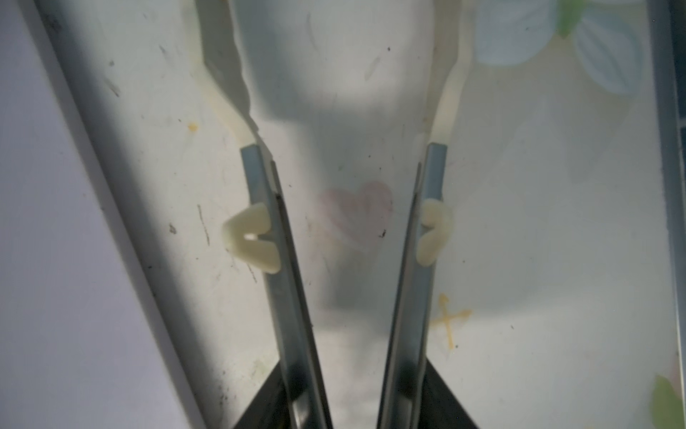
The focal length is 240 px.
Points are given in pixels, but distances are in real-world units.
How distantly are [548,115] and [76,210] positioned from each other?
224mm

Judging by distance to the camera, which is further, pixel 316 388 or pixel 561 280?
pixel 561 280

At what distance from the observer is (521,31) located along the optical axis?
0.371 feet

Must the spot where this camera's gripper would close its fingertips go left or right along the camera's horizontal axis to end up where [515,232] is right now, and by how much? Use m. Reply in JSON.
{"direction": "right", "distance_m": 0.083}

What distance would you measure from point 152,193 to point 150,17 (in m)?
0.07

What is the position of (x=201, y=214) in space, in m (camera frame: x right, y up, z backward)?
(-0.070, 0.005, -0.114)

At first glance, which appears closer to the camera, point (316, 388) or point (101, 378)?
point (316, 388)

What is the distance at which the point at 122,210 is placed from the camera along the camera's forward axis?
110 mm

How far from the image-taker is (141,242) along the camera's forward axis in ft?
0.37

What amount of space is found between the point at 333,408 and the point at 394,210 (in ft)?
0.32

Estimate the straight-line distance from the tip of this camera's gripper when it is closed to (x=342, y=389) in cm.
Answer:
3.7

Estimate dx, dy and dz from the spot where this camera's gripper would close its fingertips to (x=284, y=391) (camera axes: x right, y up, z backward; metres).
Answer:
(-0.017, 0.007, 0.028)

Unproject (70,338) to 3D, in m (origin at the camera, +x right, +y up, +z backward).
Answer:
(-0.129, -0.049, -0.112)

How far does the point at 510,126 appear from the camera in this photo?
116mm

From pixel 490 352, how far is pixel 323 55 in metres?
0.16

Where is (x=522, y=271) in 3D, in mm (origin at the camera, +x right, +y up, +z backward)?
(86, -21, -120)

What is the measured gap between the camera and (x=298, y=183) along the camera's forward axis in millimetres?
115

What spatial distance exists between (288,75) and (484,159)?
3.94 inches

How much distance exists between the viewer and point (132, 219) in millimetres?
111

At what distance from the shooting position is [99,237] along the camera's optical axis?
0.11 metres

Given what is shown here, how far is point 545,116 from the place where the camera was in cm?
11.6

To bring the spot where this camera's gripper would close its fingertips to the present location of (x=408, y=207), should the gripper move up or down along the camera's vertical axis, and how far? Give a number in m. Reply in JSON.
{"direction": "up", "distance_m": 0.058}

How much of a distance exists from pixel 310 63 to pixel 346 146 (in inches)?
1.54

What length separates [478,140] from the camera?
0.12 meters
